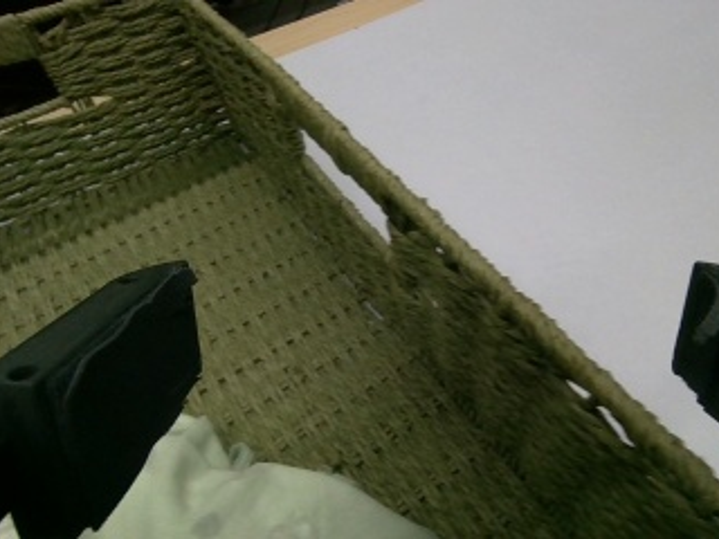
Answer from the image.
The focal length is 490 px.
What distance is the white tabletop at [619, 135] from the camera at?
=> about 32.9 cm
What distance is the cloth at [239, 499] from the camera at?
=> about 16.4 cm
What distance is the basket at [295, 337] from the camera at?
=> about 25.8 cm
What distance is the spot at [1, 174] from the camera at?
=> about 31.6 cm
